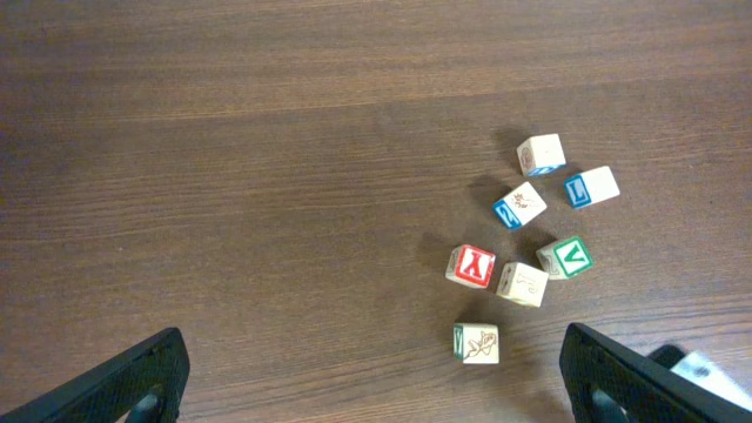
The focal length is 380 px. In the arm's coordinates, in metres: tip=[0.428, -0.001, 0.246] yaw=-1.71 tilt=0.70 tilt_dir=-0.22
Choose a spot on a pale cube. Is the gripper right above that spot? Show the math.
Pale cube: at (476, 335)
Going straight down, the gripper lands at: (356, 317)
Offset right in the image ~ 0.101 m
Offset up in the image ~ -0.013 m
Image right, in the arm's axes = (cos(yaw), sin(yaw)) = (cos(-1.71), sin(-1.71)) = (-0.139, -0.990)
Image up, in the arm's axes = (-sin(yaw), cos(yaw)) = (0.990, -0.139)
Move = offset right * image right + offset up * image up = 0.101 * (-0.139, -0.990) + (-0.013) * (0.990, -0.139) = (-0.027, -0.098) m
New position = tip + move = (0.428, -0.001) + (-0.027, -0.098) = (0.401, -0.099) m
Distance to move = sqrt((-0.027)**2 + (-0.098)**2) = 0.102 m
Lined up (within 0.02 m)? 0.102 >= 0.02, so no
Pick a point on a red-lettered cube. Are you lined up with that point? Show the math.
Red-lettered cube: at (471, 260)
Going straight down, the gripper lands at: (356, 317)
Offset right in the image ~ 0.098 m
Offset up in the image ~ 0.050 m
Image right, in the arm's axes = (cos(yaw), sin(yaw)) = (cos(-1.71), sin(-1.71)) = (-0.139, -0.990)
Image up, in the arm's axes = (-sin(yaw), cos(yaw)) = (0.990, -0.139)
Move = offset right * image right + offset up * image up = 0.098 * (-0.139, -0.990) + 0.050 * (0.990, -0.139) = (0.036, -0.104) m
New position = tip + move = (0.428, -0.001) + (0.036, -0.104) = (0.464, -0.105) m
Distance to move = sqrt(0.036**2 + (-0.104)**2) = 0.110 m
Lined up (within 0.02 m)? 0.110 >= 0.02, so no
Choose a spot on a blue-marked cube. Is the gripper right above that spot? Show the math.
Blue-marked cube: at (521, 206)
Going straight down, the gripper lands at: (356, 317)
Offset right in the image ~ 0.147 m
Offset up in the image ~ 0.099 m
Image right, in the arm's axes = (cos(yaw), sin(yaw)) = (cos(-1.71), sin(-1.71)) = (-0.139, -0.990)
Image up, in the arm's axes = (-sin(yaw), cos(yaw)) = (0.990, -0.139)
Move = offset right * image right + offset up * image up = 0.147 * (-0.139, -0.990) + 0.099 * (0.990, -0.139) = (0.078, -0.159) m
New position = tip + move = (0.428, -0.001) + (0.078, -0.159) = (0.506, -0.160) m
Distance to move = sqrt(0.078**2 + (-0.159)**2) = 0.177 m
Lined up (within 0.02 m)? 0.177 >= 0.02, so no
